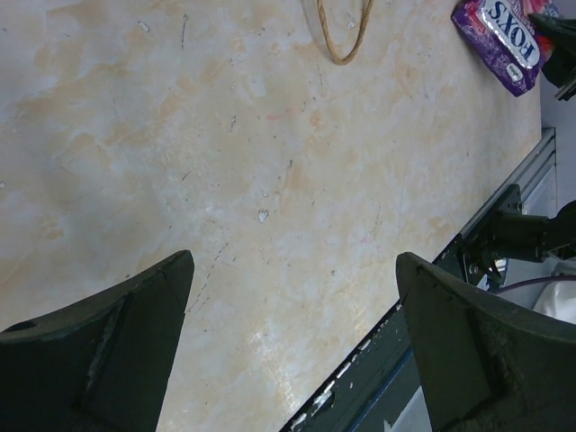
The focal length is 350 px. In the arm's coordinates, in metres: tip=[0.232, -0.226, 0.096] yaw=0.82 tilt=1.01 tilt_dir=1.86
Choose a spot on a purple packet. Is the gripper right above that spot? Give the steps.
Purple packet: pixel (497, 27)
Where the gripper would land: (208, 241)
Offset right in the image ≈ 0.328 m
Offset up in the image ≈ 0.213 m
Image right, in the arm's axes = (cos(yaw), sin(yaw)) = (cos(0.82), sin(0.82)) = (0.682, 0.731)
Image up, in the arm's axes = (-sin(yaw), cos(yaw)) = (-0.731, 0.682)
Move = offset right × image right + offset up × image up = 0.328 × (0.682, 0.731) + 0.213 × (-0.731, 0.682) = (0.068, 0.385) m
Target = tip + move = (0.232, -0.226) + (0.068, 0.385) = (0.300, 0.159) m
Distance to move = √(0.068² + 0.385²) = 0.391 m
Lined up (within 0.02 m)? 0.391 ≥ 0.02, so no
